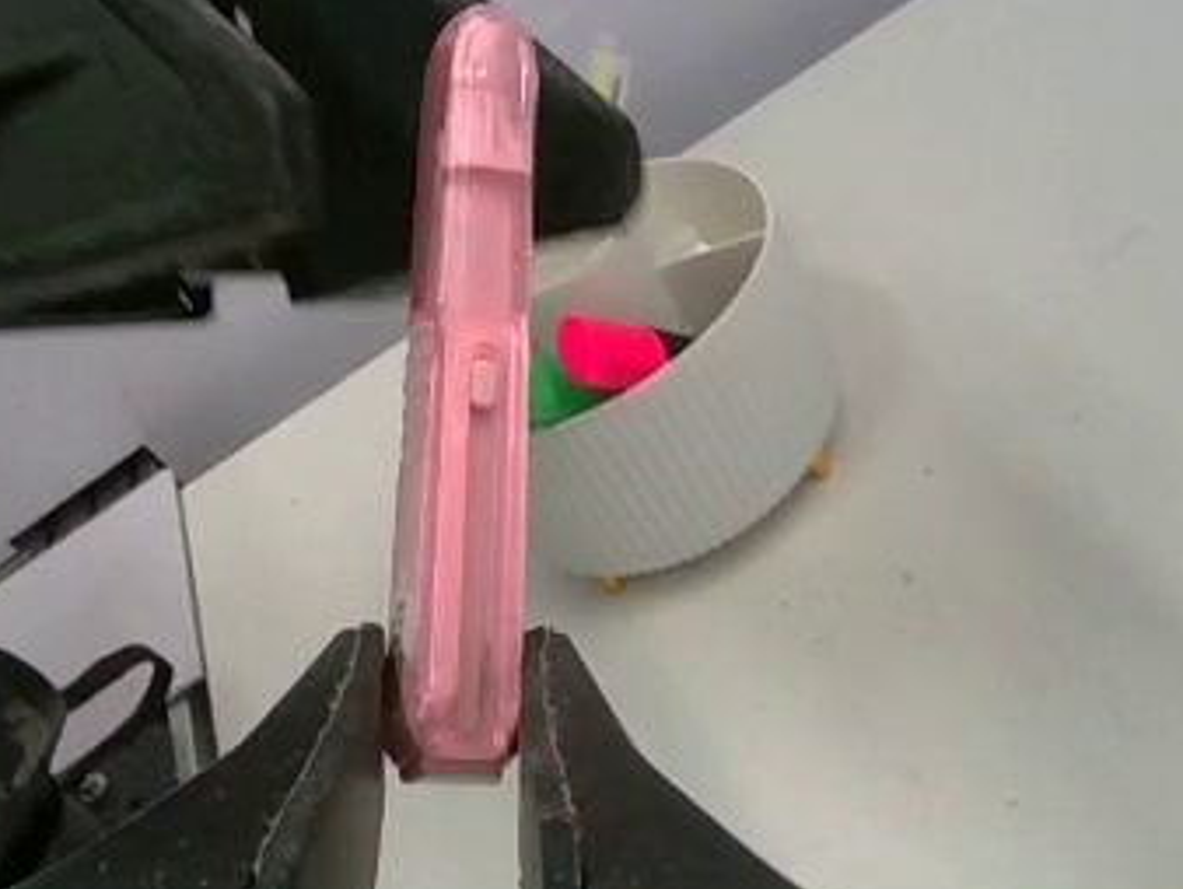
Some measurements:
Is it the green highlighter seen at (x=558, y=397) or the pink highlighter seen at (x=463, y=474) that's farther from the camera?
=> The green highlighter, by depth.
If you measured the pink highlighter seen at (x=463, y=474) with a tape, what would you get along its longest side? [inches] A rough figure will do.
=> Estimated 3 inches.
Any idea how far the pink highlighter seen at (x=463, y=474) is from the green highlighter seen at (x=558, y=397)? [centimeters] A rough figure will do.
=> About 31 centimeters apart.
